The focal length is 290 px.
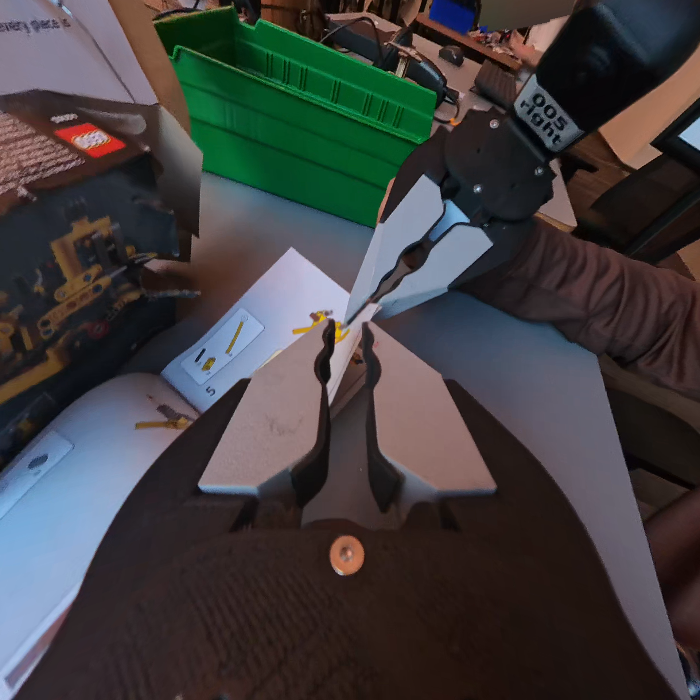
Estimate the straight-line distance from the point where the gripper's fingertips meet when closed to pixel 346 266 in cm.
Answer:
16.7

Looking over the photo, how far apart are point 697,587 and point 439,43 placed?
2.989m

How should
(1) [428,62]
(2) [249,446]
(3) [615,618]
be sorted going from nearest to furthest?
(3) [615,618], (2) [249,446], (1) [428,62]

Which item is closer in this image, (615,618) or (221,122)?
(615,618)

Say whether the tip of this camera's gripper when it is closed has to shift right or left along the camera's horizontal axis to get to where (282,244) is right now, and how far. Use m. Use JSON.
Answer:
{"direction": "left", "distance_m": 0.068}

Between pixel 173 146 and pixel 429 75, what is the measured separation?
0.679m

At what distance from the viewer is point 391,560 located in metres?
0.049

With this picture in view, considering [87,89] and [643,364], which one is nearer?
[87,89]

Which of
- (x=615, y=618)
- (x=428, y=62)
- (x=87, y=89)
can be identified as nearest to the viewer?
(x=615, y=618)

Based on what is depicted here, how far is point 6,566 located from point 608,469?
1.212 feet

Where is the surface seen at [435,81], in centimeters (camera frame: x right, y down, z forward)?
(17.3, -54.5, 59.6)

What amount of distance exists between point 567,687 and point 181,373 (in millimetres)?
207

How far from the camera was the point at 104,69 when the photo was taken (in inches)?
7.25

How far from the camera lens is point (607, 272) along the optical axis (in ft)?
0.954

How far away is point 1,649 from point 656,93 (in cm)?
621.8

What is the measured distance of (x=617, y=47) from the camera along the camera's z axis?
0.109 meters

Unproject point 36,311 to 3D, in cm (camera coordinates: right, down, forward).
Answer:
(-11.8, -1.4, 11.1)

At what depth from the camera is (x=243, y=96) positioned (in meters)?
0.263

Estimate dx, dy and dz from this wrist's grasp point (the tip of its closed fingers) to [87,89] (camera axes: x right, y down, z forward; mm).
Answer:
(-158, -142, 25)

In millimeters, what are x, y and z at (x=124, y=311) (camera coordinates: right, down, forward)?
(-121, -21, 158)

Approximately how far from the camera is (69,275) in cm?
11.6

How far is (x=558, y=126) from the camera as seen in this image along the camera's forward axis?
159 millimetres

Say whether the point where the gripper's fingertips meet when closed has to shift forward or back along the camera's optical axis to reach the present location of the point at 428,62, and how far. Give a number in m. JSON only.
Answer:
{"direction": "forward", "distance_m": 0.438}

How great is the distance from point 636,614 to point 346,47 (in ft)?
3.290

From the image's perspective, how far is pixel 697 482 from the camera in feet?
1.073

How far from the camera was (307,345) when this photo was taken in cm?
11.1

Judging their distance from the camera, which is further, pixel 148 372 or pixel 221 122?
pixel 221 122
